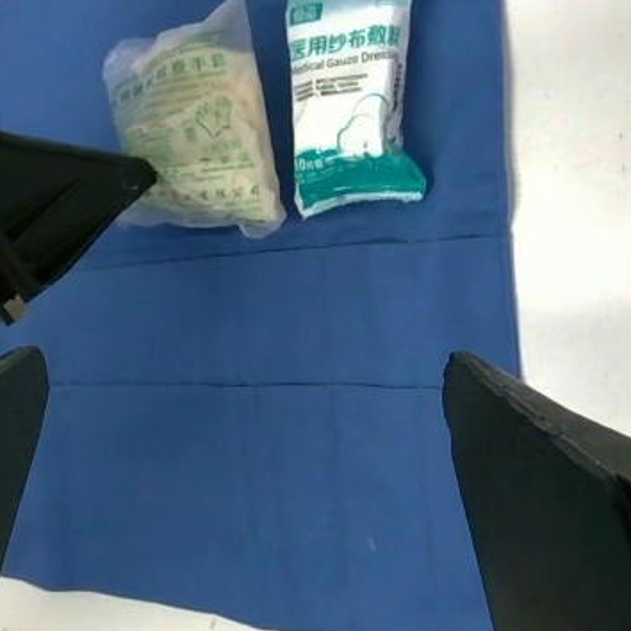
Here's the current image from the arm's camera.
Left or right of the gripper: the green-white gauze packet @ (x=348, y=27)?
It's right for the green-white gauze packet @ (x=348, y=27).
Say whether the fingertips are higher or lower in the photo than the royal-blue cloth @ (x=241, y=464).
The fingertips are higher in the photo.
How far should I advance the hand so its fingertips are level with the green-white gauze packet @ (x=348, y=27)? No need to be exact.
19 centimeters from the fingertips.
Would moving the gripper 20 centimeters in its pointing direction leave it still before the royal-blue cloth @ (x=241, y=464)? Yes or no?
no
